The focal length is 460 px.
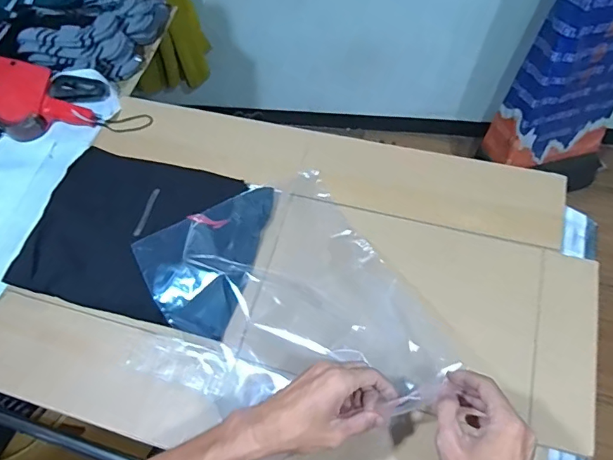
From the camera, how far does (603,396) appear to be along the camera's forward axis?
1.521m

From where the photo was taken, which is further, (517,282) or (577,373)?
(517,282)

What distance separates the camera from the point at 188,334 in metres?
0.612

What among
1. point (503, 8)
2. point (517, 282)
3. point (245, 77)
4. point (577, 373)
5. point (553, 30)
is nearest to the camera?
point (577, 373)

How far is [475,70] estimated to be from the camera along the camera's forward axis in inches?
68.29

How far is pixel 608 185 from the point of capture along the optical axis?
5.838ft

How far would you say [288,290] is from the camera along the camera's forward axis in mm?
623

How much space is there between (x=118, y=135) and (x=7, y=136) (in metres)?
0.190

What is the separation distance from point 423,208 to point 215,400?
0.423m

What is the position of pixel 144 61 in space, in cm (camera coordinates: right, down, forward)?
(-36.7, -38.0, 104.7)

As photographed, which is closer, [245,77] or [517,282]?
[517,282]

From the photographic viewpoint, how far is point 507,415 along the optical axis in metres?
0.413

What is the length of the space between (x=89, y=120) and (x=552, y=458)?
0.832 m

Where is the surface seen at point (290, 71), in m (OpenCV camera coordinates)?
(-0.070, -0.656, 1.929)

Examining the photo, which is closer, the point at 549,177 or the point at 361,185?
the point at 549,177

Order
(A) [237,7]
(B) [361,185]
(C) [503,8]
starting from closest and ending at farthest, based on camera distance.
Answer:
(B) [361,185] < (C) [503,8] < (A) [237,7]

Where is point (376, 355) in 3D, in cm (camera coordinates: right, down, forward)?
(8.4, 15.0, 54.8)

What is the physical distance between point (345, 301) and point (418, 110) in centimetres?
149.1

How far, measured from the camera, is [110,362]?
0.607 metres

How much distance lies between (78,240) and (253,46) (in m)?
1.399

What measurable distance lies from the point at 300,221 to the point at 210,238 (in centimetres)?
13.2

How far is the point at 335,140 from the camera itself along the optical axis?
748 millimetres

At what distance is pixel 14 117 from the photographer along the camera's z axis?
31.12 inches
